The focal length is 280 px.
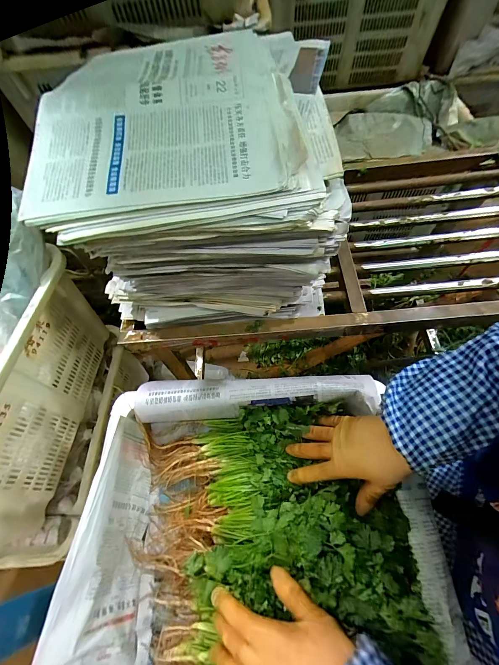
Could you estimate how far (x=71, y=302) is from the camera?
759 millimetres

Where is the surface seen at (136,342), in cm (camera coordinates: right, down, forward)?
(-19.8, 1.7, 49.7)

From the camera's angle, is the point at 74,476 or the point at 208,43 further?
the point at 74,476

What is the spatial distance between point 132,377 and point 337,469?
1.084m

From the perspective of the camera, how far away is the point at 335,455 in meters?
0.378

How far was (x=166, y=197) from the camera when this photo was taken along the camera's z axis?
0.943 feet

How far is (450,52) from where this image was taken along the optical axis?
108.6 centimetres

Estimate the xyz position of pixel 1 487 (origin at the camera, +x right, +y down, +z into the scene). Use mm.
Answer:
(-507, 316, 578)

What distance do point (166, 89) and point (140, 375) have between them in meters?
1.119

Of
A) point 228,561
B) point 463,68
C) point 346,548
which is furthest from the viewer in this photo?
point 463,68

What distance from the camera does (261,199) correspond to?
11.13 inches

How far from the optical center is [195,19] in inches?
22.19

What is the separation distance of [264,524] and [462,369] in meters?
0.310

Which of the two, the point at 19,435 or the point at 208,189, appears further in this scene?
the point at 19,435

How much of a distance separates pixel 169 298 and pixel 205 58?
1.219ft

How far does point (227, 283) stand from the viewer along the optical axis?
420 millimetres

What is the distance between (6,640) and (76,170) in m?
0.573

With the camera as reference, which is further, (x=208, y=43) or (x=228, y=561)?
(x=208, y=43)

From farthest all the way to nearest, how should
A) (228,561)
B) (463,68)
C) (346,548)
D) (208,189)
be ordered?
1. (463,68)
2. (228,561)
3. (346,548)
4. (208,189)

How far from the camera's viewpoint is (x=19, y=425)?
2.019 feet

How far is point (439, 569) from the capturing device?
13.23 inches

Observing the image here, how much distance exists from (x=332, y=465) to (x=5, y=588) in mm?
1530

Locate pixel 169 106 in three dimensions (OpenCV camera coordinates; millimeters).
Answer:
(-97, -275, 344)
